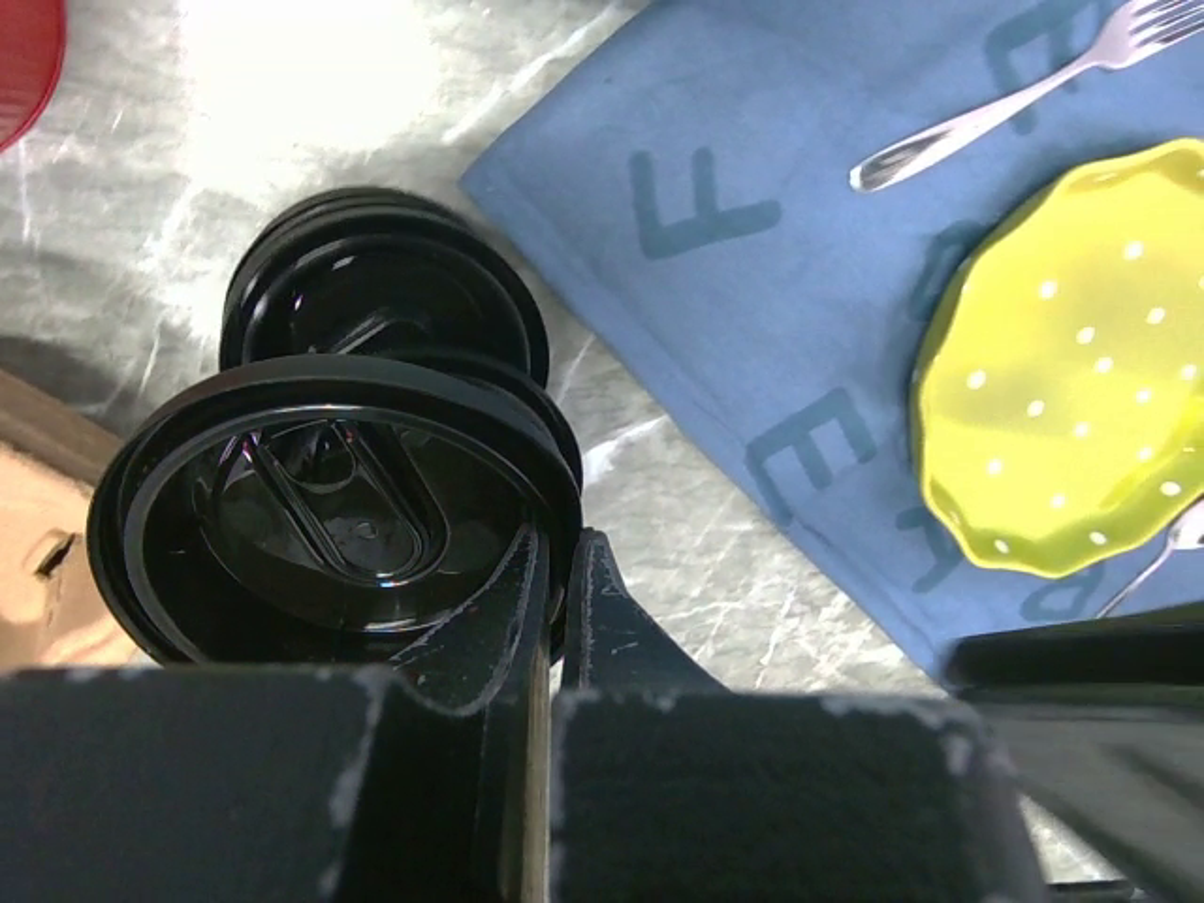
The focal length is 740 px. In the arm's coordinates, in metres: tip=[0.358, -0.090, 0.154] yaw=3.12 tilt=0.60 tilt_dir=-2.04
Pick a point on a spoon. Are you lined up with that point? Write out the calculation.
Spoon: at (1186, 537)
Spot straight below the gripper: (480, 380)
Offset right in the image ≈ 0.374 m
Offset up in the image ≈ -0.105 m
Image right, in the arm's axes = (cos(yaw), sin(yaw)) = (cos(3.12), sin(3.12)) = (-1.000, 0.022)
Image up, in the arm's axes = (-sin(yaw), cos(yaw)) = (-0.022, -1.000)
Move = offset right · image right + offset up · image up = 0.374 · (-1.000, 0.022) + (-0.105) · (-0.022, -1.000) = (-0.372, 0.113) m
Target = tip + move = (0.358, -0.090) + (-0.372, 0.113) = (-0.014, 0.023) m
Length of the move = √((-0.372)² + 0.113²) = 0.389 m
Lined up (within 0.02 m)? 0.389 ≥ 0.02, so no
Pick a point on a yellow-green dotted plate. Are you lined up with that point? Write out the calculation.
Yellow-green dotted plate: at (1060, 396)
Spot straight below the gripper: (480, 380)
Offset right in the image ≈ 0.261 m
Offset up in the image ≈ -0.018 m
Image right, in the arm's axes = (cos(yaw), sin(yaw)) = (cos(3.12), sin(3.12)) = (-1.000, 0.022)
Image up, in the arm's axes = (-sin(yaw), cos(yaw)) = (-0.022, -1.000)
Move = offset right · image right + offset up · image up = 0.261 · (-1.000, 0.022) + (-0.018) · (-0.022, -1.000) = (-0.261, 0.024) m
Target = tip + move = (0.358, -0.090) + (-0.261, 0.024) = (0.097, -0.066) m
Length of the move = √((-0.261)² + 0.024²) = 0.262 m
Lined up (within 0.02 m)? 0.262 ≥ 0.02, so no
